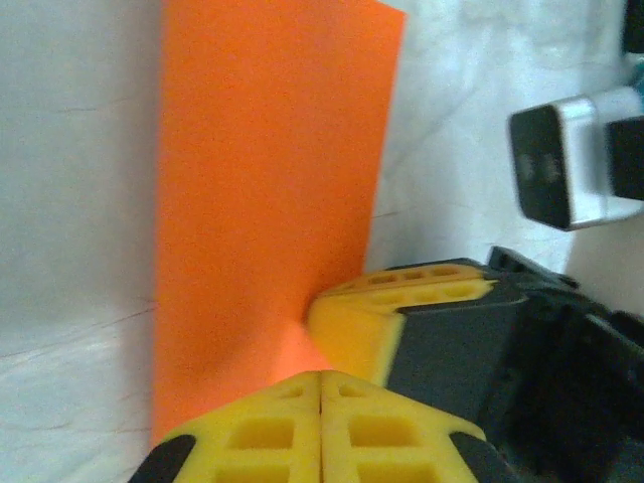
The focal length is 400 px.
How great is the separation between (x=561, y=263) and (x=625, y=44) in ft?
0.530

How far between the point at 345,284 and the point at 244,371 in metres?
0.050

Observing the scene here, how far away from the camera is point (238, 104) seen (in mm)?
108

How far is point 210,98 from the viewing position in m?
0.102

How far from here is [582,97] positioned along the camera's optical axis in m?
0.117

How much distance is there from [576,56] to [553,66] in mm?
27

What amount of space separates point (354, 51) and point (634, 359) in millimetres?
120

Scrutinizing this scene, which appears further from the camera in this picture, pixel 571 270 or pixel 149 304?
pixel 571 270

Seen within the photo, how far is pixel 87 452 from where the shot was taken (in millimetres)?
110

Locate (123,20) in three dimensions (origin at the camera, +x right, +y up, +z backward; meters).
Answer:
(-0.042, 0.048, -0.085)

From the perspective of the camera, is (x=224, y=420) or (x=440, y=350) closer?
(x=224, y=420)

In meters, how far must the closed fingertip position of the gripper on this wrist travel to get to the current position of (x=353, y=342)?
0.039

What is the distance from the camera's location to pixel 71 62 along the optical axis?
0.082 m

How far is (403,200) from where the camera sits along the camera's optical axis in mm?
166

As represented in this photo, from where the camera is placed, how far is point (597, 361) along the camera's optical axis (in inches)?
4.52

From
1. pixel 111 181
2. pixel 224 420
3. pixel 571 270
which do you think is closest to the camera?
pixel 224 420

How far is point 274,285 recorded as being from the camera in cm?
13.5

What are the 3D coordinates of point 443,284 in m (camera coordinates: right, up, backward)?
(0.045, -0.015, -0.140)

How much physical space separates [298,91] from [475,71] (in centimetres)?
9.6

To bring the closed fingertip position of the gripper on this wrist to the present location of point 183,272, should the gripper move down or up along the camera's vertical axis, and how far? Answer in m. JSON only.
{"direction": "up", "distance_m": 0.027}

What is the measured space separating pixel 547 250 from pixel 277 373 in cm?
24.1

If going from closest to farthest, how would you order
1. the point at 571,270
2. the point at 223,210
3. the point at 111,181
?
the point at 111,181
the point at 223,210
the point at 571,270

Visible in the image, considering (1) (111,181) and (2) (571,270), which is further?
(2) (571,270)

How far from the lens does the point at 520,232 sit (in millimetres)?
252

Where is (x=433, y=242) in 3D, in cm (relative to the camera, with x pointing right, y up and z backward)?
(5.6, 0.0, -19.0)

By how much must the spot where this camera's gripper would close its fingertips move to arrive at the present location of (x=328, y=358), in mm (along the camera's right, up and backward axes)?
(3, -6, -46)

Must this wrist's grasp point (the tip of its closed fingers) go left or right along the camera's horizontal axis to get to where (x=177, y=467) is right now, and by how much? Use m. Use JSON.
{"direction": "left", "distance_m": 0.020}
